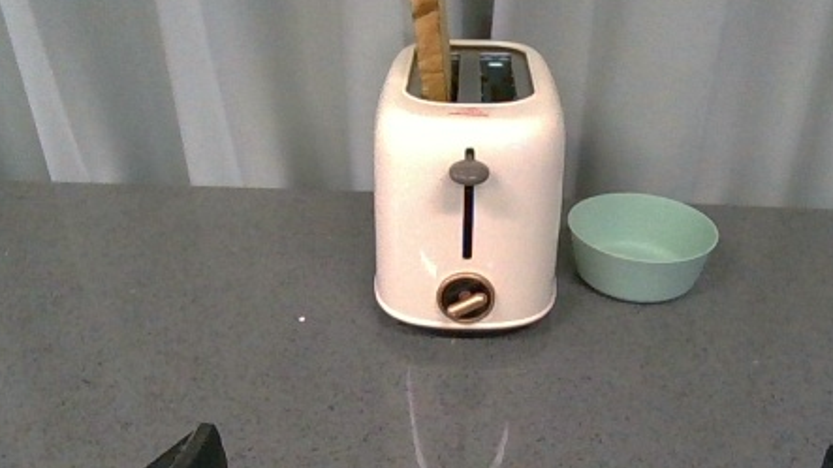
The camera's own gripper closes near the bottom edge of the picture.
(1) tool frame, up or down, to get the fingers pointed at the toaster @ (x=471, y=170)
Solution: down
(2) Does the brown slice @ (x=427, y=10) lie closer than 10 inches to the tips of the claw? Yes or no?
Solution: no
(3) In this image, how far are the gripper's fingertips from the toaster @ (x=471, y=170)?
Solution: 366 millimeters
